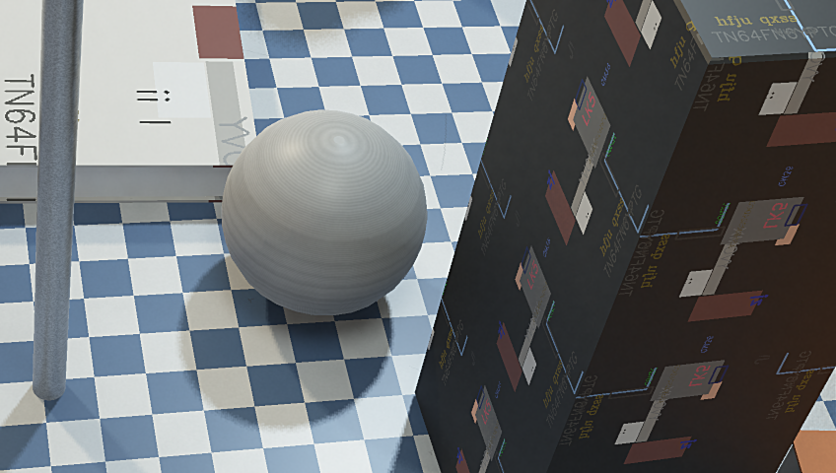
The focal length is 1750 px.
Measured from the camera, the surface at (677, 119) is 31.5 cm away.
Looking through the camera, the ball at (323, 213) is about 45.5 cm away.
Relative to the camera, the surface at (578, 101) sits at a depth of 35.7 cm.
The ball at (323, 213) and the surface at (578, 101) are 11.5 cm apart.
Looking through the camera, the surface at (480, 428) is about 43.1 cm away.
From the lens, the surface at (119, 89) is about 52.0 cm away.
The estimated depth of the surface at (683, 134) from the camera is 31.5 cm.
